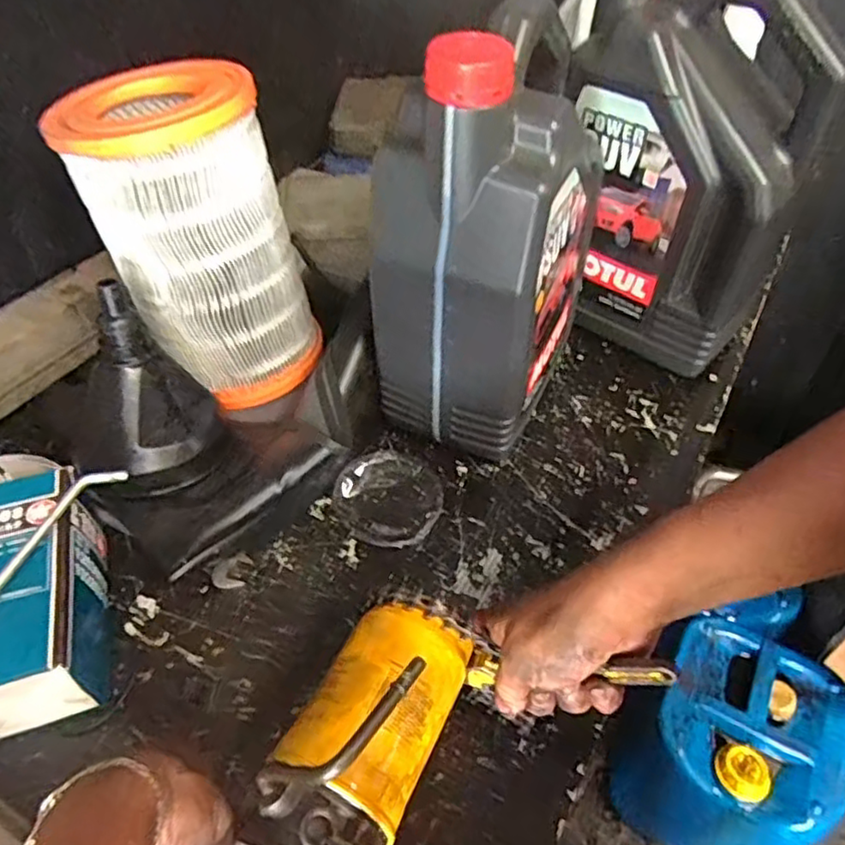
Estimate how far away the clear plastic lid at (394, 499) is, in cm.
59.4
